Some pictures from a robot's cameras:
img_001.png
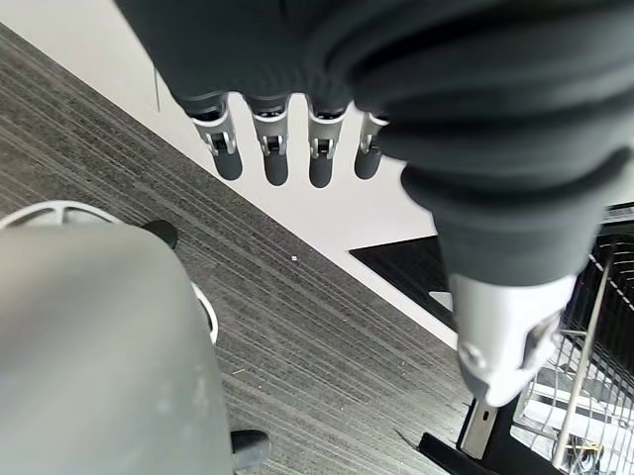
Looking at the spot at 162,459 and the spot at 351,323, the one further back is the spot at 351,323.
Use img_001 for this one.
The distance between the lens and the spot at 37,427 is 10.5 centimeters.
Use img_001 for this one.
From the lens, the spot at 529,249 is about 5.6 centimeters away.
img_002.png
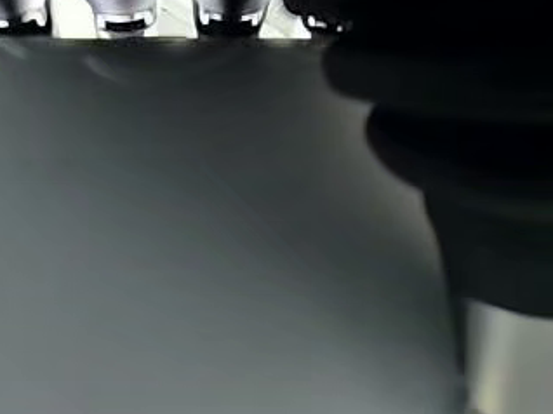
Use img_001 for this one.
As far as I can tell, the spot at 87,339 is 12.6 centimeters from the camera.
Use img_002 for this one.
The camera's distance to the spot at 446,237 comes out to 7.1 centimeters.
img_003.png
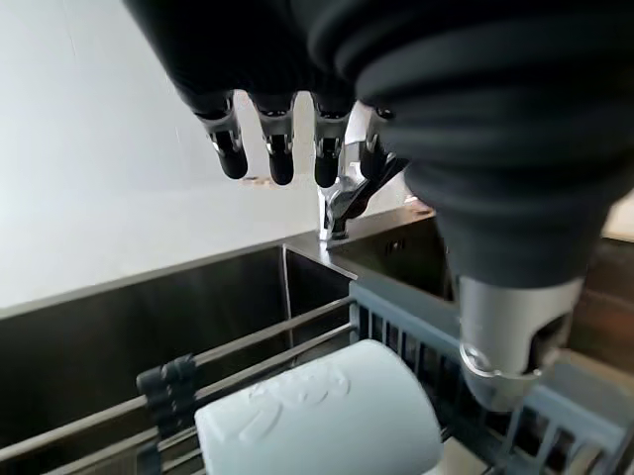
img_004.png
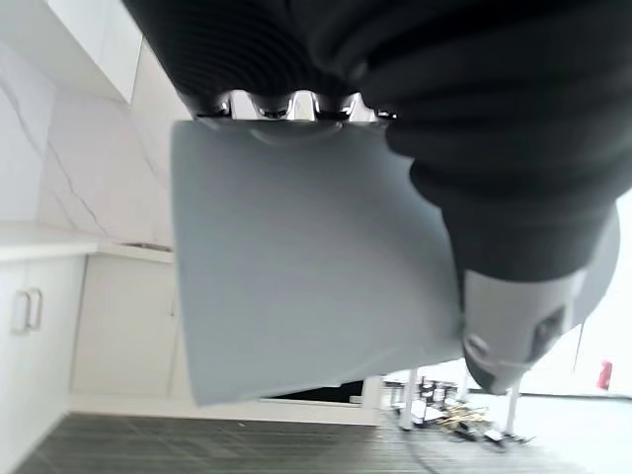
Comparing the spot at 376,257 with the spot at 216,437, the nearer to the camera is the spot at 376,257.
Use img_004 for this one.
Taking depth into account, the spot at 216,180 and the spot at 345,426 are 183.1 centimeters apart.
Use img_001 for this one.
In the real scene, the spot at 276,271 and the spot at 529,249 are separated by 64.2 centimeters, point to point.
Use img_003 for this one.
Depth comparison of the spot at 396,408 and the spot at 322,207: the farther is the spot at 322,207.
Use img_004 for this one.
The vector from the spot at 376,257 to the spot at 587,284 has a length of 6.8 centimeters.
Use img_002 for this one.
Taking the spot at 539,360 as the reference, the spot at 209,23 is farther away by 3.8 centimeters.
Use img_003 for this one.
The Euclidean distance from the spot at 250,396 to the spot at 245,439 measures 2.0 centimeters.
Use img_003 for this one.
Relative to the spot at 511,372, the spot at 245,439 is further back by 5.7 centimeters.
